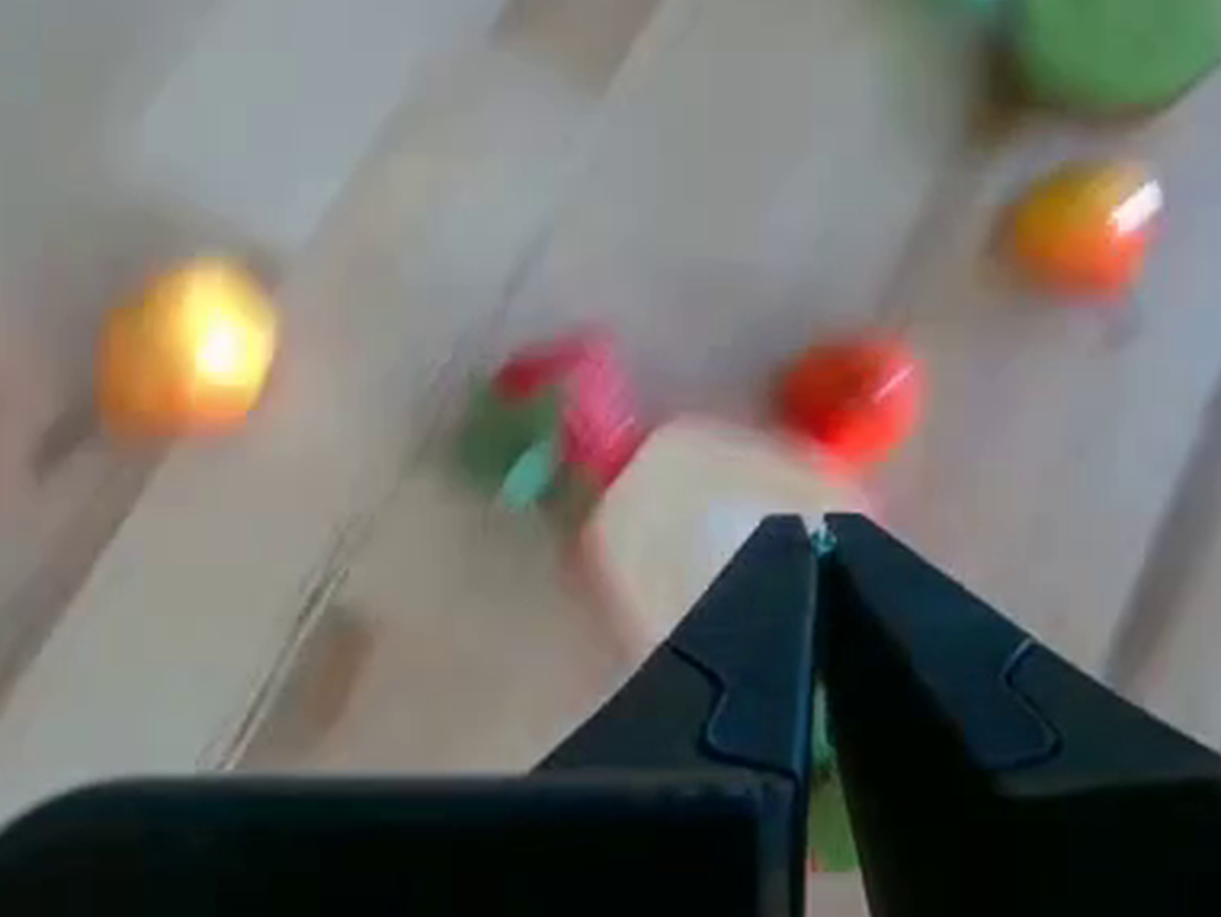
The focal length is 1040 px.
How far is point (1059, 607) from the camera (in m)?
0.261
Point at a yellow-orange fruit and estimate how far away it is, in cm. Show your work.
Location: (190, 344)
Edges: (187, 261), (187, 434)
Apparent size = 434 − 261 = 173 px
Actual size ≈ 3.4 cm
Distance from the camera = focal length × actual size ÷ apparent size = 1040 × 3.4 ÷ 173 = 20.4 cm
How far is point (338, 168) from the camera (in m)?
0.224
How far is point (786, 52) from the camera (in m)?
0.256
